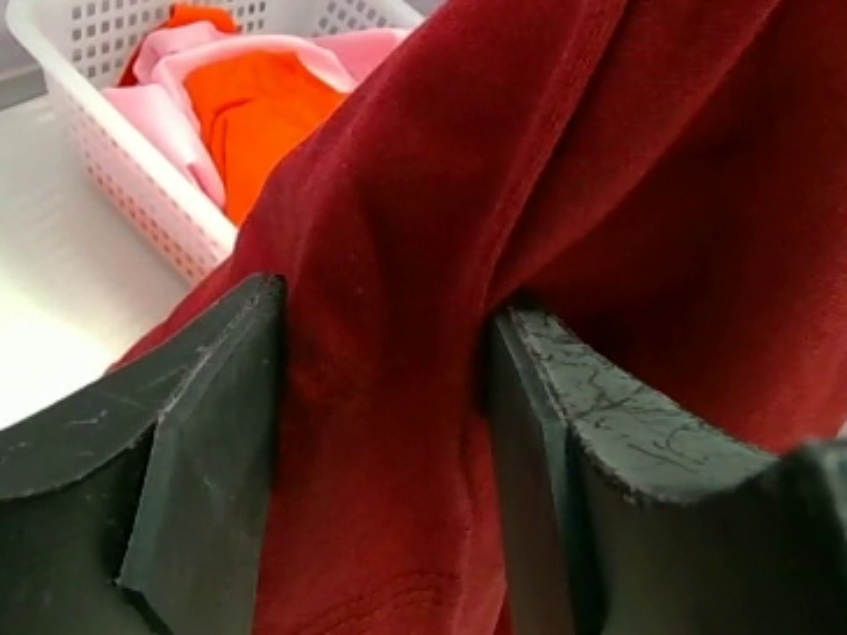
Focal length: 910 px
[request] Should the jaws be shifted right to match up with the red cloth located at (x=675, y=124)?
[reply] Yes
